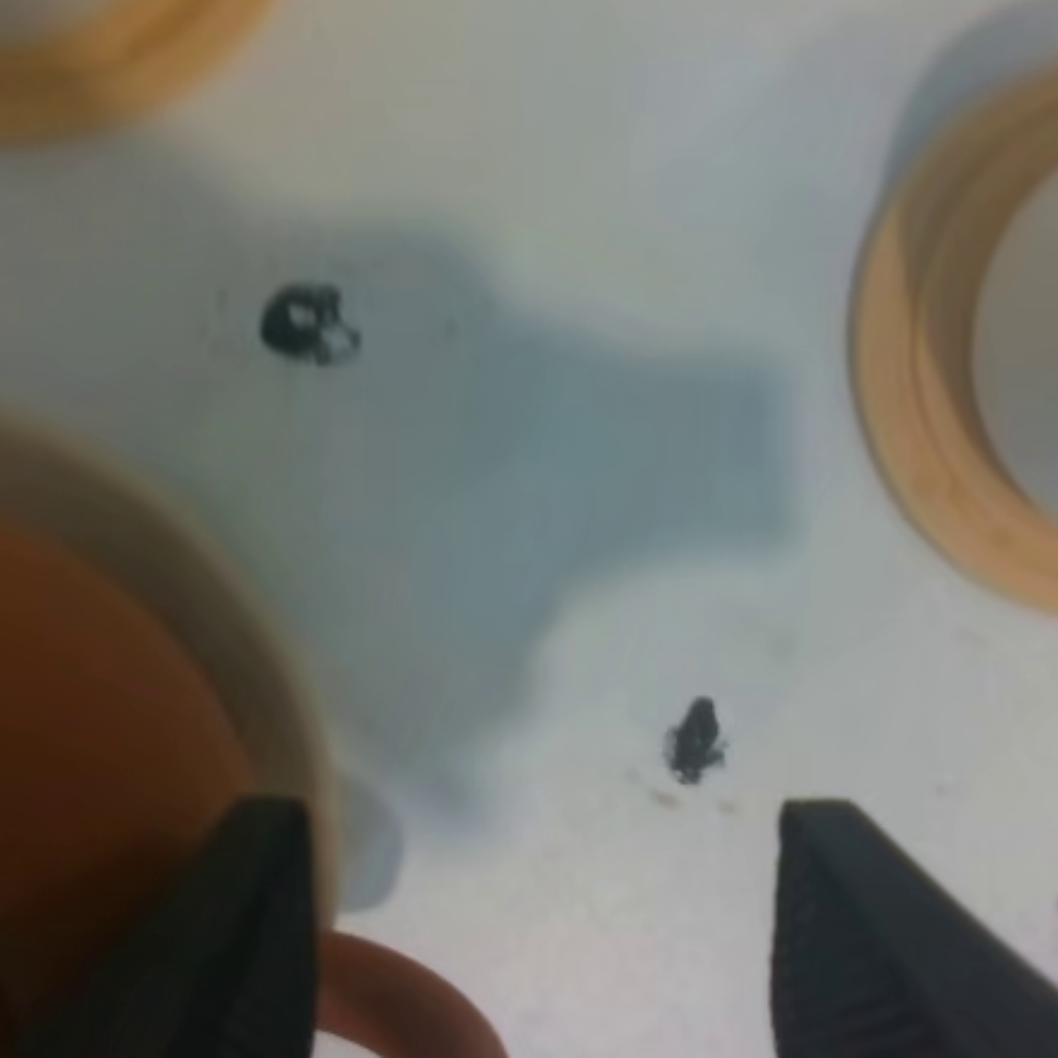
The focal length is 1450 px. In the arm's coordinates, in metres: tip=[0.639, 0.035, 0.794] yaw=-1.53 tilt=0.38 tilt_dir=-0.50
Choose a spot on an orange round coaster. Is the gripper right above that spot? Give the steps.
Orange round coaster: at (939, 231)
Going straight down, the gripper lands at: (453, 702)
Offset right in the picture: about 0.060 m
Offset up in the picture: about 0.057 m
Picture right, in the arm's axes = (cos(yaw), sin(yaw)) = (cos(-1.53), sin(-1.53)) = (0.041, -0.999)
Picture up, in the arm's axes = (-sin(yaw), cos(yaw)) = (0.999, 0.041)
Move = offset right * picture right + offset up * picture up = 0.060 * (0.041, -0.999) + 0.057 * (0.999, 0.041) = (0.059, -0.058) m
Goal = tip + move = (0.639, 0.035) + (0.059, -0.058) = (0.698, -0.023) m
Length of the move = sqrt(0.059^2 + (-0.058)^2) = 0.083 m
Lined up (within 0.02 m)? 0.083 >= 0.02, so no
